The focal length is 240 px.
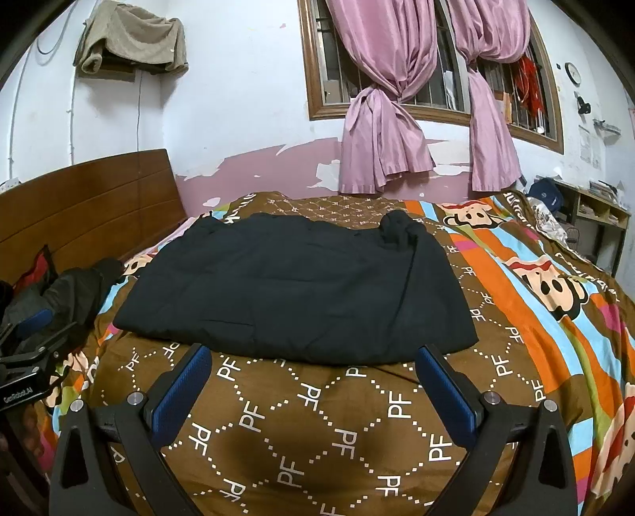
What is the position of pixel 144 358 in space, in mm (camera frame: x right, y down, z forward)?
(-255, 125, 287)

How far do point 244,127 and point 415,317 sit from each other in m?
1.31

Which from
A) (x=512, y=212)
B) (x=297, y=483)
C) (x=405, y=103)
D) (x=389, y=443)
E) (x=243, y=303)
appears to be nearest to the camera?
(x=297, y=483)

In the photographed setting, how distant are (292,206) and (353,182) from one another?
0.39m

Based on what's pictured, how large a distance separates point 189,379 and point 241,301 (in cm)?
20.1

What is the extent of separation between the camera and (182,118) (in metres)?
1.09

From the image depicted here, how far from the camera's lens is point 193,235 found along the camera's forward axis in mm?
435

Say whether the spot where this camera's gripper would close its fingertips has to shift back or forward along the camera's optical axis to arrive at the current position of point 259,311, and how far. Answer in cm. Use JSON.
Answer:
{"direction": "forward", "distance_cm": 14.7}

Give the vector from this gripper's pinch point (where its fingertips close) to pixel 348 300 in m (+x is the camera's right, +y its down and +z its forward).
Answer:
(0.039, -0.008, 0.152)

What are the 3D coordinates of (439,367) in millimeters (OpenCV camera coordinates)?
(52, 38, 87)

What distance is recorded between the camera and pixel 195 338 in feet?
0.94

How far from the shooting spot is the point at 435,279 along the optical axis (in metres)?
0.29

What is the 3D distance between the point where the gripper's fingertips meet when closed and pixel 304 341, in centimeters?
14.2

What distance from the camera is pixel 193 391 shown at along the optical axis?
8.7 centimetres

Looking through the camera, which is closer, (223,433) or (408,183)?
(223,433)

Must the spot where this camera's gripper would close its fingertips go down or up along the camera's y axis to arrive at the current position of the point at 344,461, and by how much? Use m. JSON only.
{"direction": "down", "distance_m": 0.155}

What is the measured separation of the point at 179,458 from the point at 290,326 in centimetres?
21.2

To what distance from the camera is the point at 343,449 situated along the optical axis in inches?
8.19

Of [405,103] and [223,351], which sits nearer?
[223,351]

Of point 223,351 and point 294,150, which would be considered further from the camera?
point 294,150

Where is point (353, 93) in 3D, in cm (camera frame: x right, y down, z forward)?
(21.3, -99.4, 104.1)

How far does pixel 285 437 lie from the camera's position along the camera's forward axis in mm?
218

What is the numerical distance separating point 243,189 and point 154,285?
3.648ft

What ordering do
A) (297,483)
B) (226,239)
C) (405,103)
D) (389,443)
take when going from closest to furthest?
(297,483)
(389,443)
(226,239)
(405,103)

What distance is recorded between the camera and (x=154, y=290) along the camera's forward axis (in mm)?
317

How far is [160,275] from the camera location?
0.34 metres

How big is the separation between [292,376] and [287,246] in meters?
0.17
